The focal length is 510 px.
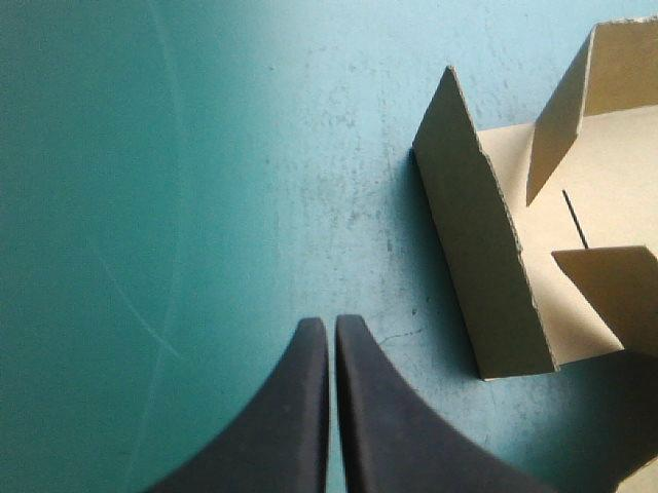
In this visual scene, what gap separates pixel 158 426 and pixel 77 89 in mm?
252

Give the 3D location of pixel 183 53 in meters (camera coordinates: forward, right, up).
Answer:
(0.404, -0.112, 0.132)

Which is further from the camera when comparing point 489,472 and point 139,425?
point 139,425

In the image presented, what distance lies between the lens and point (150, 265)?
0.347 meters

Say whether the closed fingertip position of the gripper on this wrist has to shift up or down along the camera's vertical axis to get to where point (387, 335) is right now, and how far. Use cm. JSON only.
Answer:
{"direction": "down", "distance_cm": 4.5}

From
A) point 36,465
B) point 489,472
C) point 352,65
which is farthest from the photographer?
point 352,65

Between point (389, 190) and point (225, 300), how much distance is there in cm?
14.2

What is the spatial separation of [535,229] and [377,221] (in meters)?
0.115

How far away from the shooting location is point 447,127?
313 millimetres

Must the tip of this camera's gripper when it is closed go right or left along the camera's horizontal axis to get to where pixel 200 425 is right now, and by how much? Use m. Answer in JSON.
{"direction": "left", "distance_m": 0.078}

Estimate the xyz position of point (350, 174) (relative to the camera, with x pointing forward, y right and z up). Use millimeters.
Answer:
(379, 19, 35)

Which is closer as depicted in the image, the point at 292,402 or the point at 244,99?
the point at 292,402

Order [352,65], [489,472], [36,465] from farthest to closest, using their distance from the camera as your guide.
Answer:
1. [352,65]
2. [36,465]
3. [489,472]

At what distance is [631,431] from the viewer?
330 millimetres

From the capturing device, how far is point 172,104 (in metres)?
0.389

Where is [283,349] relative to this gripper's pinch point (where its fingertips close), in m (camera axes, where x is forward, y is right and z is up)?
(0.213, -0.029, -0.053)

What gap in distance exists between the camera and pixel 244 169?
37.5 centimetres

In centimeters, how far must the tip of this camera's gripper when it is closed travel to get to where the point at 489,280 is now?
19.9

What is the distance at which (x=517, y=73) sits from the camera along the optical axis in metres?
0.420

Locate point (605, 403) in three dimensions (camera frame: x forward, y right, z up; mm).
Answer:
(335, 182, -119)

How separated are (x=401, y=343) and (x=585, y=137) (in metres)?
0.221

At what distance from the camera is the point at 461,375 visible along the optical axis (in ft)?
1.099

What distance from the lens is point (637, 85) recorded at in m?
0.377

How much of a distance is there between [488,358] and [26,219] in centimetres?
32.1

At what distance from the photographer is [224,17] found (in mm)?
418

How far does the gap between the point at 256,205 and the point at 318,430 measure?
0.298 m

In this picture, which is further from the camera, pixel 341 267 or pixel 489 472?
pixel 341 267
